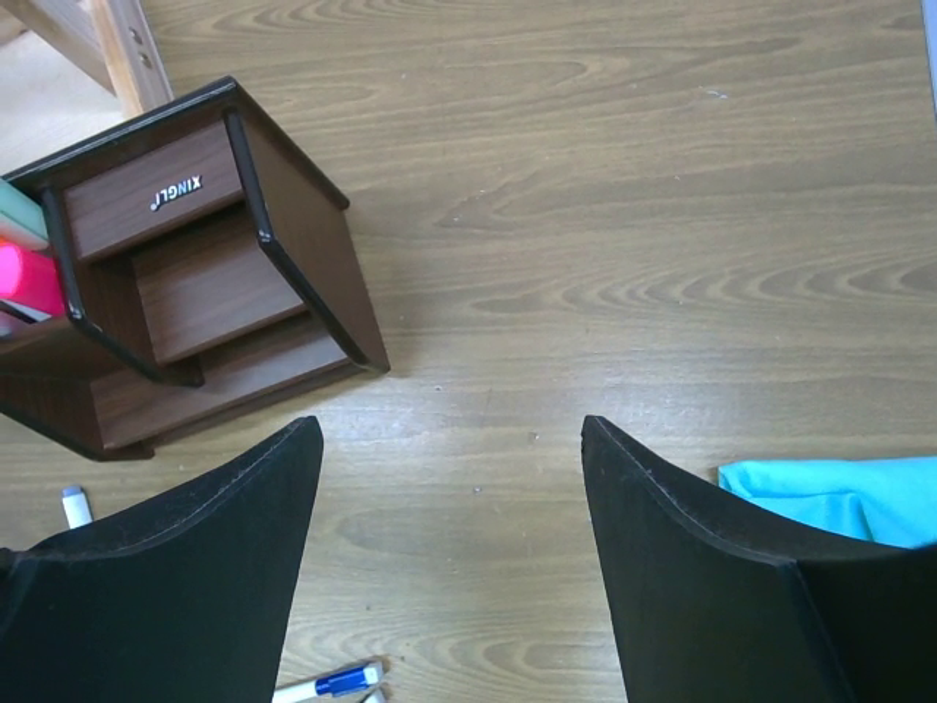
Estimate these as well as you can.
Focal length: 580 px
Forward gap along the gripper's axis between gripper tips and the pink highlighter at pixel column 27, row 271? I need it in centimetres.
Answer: 11.4 cm.
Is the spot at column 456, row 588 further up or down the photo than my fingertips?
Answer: Down.
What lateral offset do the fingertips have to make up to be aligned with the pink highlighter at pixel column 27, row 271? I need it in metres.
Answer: Left 0.194 m.
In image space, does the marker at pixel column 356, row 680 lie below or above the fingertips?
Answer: Below.
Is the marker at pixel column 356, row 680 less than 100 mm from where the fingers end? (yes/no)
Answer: No.
